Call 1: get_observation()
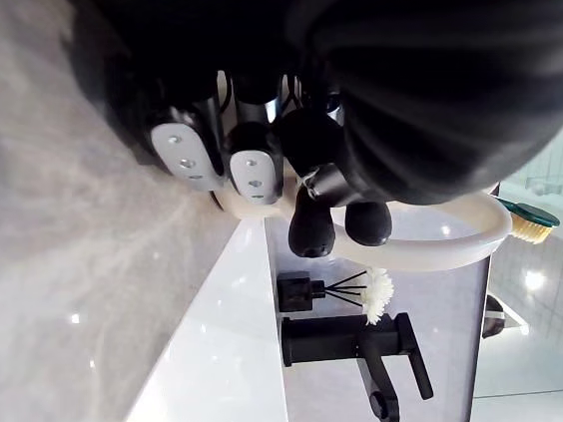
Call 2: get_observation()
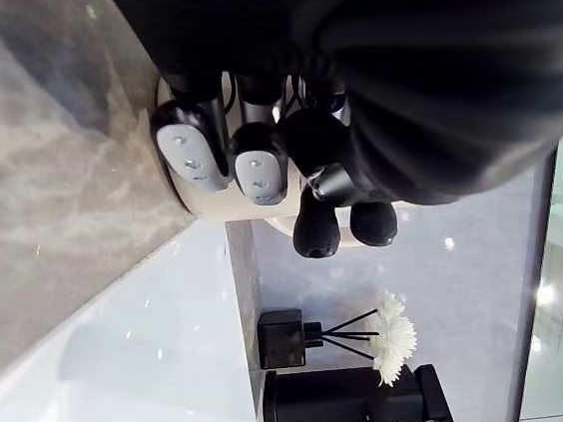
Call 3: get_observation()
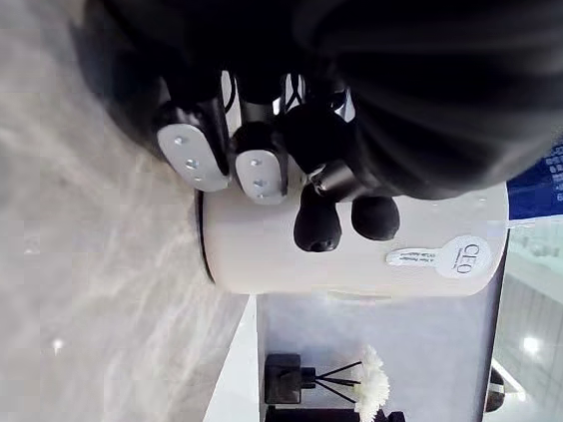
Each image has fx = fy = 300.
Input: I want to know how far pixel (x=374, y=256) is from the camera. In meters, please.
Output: 0.126 meters
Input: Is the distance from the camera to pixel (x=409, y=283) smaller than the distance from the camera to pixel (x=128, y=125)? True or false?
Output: false
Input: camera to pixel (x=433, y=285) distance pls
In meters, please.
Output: 0.129 meters
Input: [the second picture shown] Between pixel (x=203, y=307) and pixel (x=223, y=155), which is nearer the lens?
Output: pixel (x=223, y=155)
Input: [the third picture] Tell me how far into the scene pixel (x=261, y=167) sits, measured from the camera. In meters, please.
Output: 0.087 meters
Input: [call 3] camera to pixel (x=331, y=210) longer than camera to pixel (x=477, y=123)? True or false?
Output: true
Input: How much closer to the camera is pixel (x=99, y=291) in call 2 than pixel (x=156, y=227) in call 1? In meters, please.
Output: 0.024 meters
